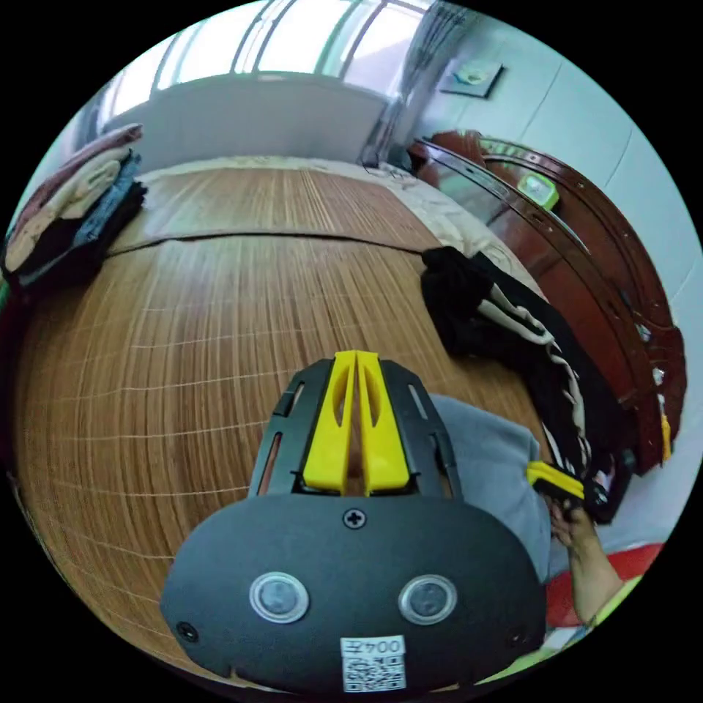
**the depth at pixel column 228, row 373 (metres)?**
0.211

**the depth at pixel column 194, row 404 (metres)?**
0.182

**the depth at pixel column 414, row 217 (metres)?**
0.662

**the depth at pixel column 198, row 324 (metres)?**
0.226

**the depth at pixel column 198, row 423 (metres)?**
0.174

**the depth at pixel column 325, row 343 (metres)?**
0.270

